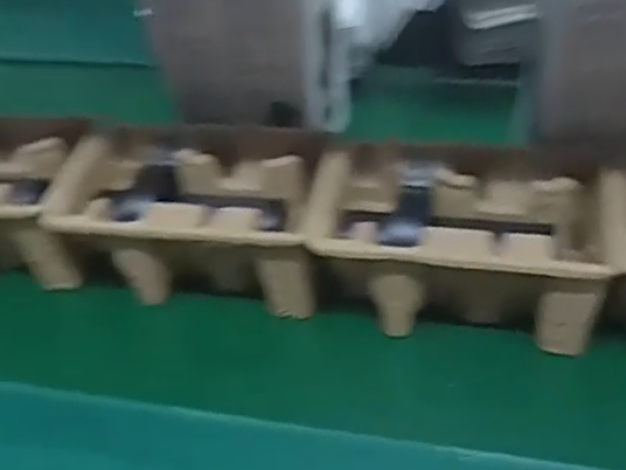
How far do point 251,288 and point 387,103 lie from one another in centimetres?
45.2

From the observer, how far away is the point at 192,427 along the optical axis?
0.543 metres

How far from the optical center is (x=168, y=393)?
2.360 feet

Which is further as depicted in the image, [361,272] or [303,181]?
[303,181]

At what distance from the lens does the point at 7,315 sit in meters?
0.713

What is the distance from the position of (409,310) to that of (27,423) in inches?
12.14

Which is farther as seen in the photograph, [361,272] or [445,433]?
[445,433]

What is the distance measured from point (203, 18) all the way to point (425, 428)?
1.470 feet

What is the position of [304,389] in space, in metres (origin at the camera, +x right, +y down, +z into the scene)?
(-0.009, 0.151, 0.723)

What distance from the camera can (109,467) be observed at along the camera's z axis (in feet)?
1.743

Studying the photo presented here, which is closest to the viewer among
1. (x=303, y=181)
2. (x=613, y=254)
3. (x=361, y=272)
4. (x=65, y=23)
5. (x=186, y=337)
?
(x=613, y=254)

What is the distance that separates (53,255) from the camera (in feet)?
2.243

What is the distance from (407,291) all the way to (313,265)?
0.255ft

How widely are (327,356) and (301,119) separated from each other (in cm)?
23.8

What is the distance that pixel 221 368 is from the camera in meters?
0.727

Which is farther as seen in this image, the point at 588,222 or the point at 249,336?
the point at 249,336

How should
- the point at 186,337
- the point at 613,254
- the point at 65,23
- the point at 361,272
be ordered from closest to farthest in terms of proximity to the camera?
1. the point at 613,254
2. the point at 361,272
3. the point at 186,337
4. the point at 65,23

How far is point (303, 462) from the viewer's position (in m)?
0.535

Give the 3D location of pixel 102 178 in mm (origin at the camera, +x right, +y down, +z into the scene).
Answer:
(-182, -48, 657)

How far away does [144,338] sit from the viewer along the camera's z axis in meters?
0.716

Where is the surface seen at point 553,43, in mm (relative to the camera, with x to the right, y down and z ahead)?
(202, -160, 640)

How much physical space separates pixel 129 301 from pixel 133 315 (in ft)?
0.048

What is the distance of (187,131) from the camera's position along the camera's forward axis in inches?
27.57
